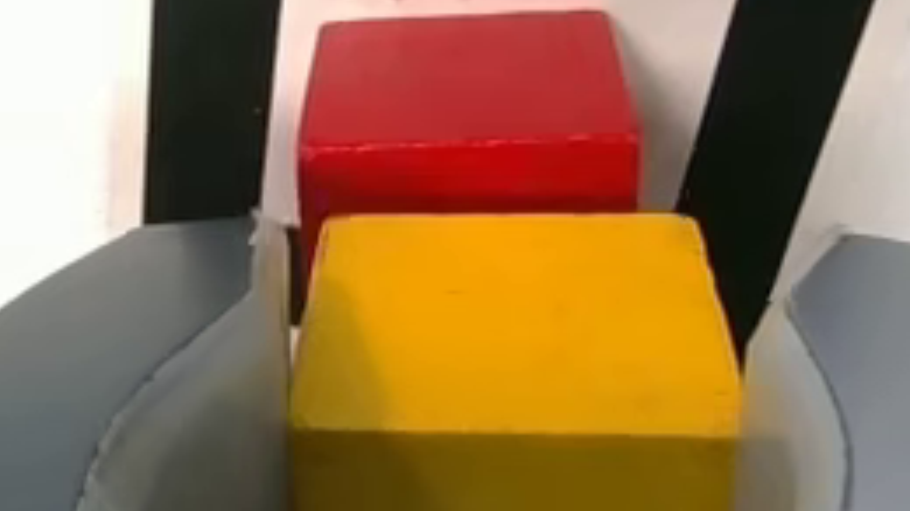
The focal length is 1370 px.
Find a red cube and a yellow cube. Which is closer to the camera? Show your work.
Red cube: at (428, 113), depth ≈ 16.4 cm
Yellow cube: at (516, 383), depth ≈ 12.3 cm
Depths: 12.3 < 16.4
Answer: yellow cube
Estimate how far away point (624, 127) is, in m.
0.16
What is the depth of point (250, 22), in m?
0.19
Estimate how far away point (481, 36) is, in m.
0.18
